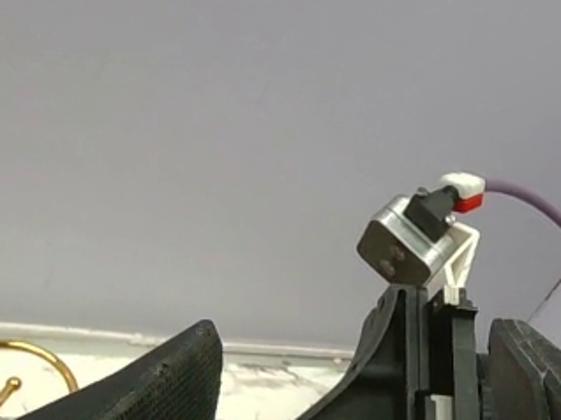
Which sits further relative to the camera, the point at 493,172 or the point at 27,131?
the point at 493,172

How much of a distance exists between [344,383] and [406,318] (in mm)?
38

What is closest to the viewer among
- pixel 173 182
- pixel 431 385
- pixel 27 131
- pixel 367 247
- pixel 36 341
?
pixel 431 385

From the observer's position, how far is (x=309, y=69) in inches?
25.92

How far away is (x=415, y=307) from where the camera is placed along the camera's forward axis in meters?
0.291

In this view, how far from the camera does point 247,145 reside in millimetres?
696

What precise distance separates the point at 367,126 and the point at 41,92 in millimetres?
303

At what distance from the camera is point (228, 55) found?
0.631 metres

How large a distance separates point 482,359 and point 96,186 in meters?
0.486

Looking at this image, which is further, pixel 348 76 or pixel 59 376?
pixel 59 376

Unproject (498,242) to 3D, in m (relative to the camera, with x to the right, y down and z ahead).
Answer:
(0.287, 0.043, 0.884)

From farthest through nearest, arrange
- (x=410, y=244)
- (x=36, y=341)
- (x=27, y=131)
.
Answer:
(x=36, y=341), (x=27, y=131), (x=410, y=244)

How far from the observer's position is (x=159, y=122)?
659mm

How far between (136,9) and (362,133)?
25.1 cm

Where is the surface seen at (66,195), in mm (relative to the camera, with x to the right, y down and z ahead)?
(-197, -13, 685)

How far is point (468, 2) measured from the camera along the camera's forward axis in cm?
65.1

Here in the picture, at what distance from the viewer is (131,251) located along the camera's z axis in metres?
0.745

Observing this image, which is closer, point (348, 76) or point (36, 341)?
point (348, 76)

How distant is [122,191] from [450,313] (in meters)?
0.473

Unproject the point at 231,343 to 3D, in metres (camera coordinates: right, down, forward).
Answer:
(-0.057, 0.163, 0.858)

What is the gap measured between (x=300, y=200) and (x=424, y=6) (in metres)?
0.241

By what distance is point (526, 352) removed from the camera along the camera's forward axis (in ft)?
0.376

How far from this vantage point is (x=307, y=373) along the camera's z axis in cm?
86.6
